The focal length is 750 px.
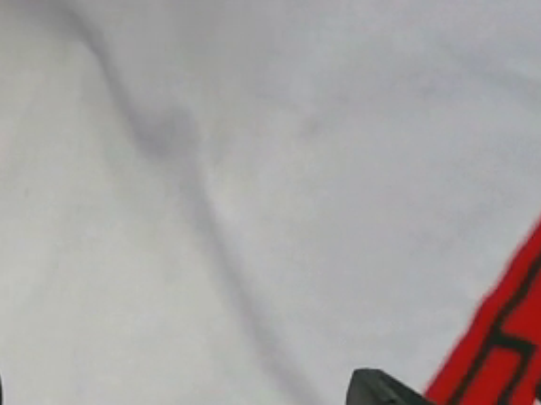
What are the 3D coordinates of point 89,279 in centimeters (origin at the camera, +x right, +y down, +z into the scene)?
(-6.2, 2.6, 24.8)

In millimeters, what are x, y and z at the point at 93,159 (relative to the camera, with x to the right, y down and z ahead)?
(-56, -13, 235)

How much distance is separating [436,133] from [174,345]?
120mm

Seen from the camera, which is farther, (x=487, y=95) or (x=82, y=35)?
(x=487, y=95)

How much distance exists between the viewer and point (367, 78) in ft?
0.84

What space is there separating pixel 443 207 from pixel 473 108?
37mm

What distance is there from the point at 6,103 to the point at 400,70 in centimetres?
12.9

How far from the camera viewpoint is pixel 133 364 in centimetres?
26.5

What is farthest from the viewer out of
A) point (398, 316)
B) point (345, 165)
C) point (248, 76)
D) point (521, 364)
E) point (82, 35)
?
point (521, 364)

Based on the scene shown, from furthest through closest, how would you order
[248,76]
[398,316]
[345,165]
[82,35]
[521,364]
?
[521,364] > [398,316] > [345,165] > [248,76] > [82,35]

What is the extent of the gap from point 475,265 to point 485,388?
0.06 m

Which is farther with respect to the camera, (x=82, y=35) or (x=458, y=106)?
(x=458, y=106)

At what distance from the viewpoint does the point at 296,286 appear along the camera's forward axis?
0.908 ft

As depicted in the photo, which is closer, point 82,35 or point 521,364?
point 82,35

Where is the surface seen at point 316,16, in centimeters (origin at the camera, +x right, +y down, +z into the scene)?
(1.4, -5.8, 24.4)

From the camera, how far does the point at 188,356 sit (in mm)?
272

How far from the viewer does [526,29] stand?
0.27 metres

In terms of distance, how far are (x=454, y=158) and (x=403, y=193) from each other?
0.073 feet

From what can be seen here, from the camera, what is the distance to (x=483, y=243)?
298mm

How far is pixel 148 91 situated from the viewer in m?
0.23

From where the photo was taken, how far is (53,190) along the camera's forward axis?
0.23m

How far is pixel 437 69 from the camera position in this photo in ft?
0.87

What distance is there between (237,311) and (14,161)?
0.10m
